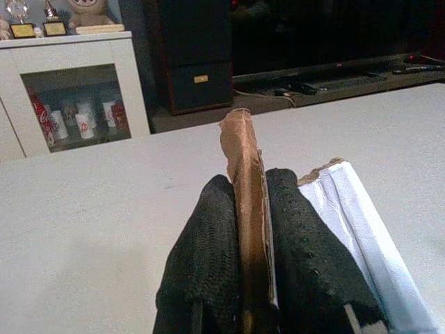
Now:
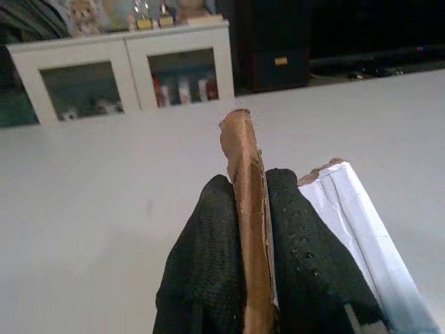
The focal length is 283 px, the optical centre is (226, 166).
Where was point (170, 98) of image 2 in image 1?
[65, 125]
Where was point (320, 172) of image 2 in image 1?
on the gripper
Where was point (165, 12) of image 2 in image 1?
[52, 17]
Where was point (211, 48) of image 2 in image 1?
[113, 64]
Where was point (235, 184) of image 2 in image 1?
on the gripper
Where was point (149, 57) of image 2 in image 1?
[24, 75]
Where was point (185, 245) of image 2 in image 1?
on the gripper
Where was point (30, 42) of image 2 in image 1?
out of view
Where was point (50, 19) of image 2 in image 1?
out of view
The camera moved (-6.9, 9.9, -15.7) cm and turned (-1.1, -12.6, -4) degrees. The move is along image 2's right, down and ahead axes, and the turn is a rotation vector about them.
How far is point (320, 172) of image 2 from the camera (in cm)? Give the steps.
Match in image 1: it moves with the camera, so can't triangulate
Depth by eye ≈ 10.1 cm
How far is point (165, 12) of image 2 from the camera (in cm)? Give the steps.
Match in image 1: (52, 17)
Lens distortion: small
With the camera's turn undone = (52, 17) rotated by (1.1, 12.6, 4) degrees = (137, 16)
Shift in x = 137 - 165 = -28 px
Pixels from centre = 137 - 226 = -89 px
Depth = (focal length * move right - pixels from centre * move ahead) / shift = (283 * (-6.9) - (-89) * (-15.7)) / (-28) = (-1952.7 - 1397.3) / (-28) = -3350 / (-28) = 119.6 cm
